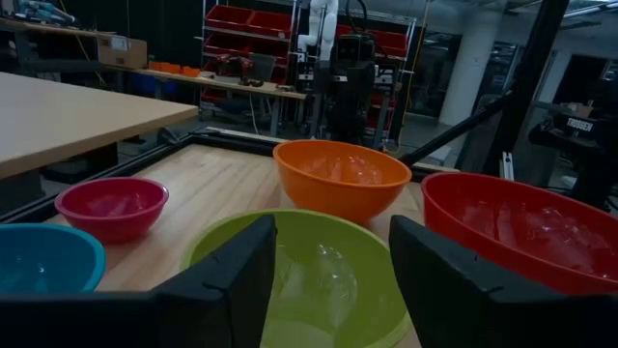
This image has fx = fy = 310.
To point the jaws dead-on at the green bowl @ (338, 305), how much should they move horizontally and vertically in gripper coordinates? right 0.7 in / down 7.1 in
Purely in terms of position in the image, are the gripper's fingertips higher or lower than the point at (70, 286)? higher
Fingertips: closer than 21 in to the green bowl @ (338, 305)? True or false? true
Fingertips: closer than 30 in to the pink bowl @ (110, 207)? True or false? true
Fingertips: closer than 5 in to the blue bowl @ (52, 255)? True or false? false
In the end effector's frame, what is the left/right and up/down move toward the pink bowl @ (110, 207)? left 11.0 in / down 4.9 in
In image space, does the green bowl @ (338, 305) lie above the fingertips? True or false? false
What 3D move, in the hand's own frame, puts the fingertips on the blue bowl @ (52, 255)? left 9.8 in / down 4.3 in / forward 5.7 in
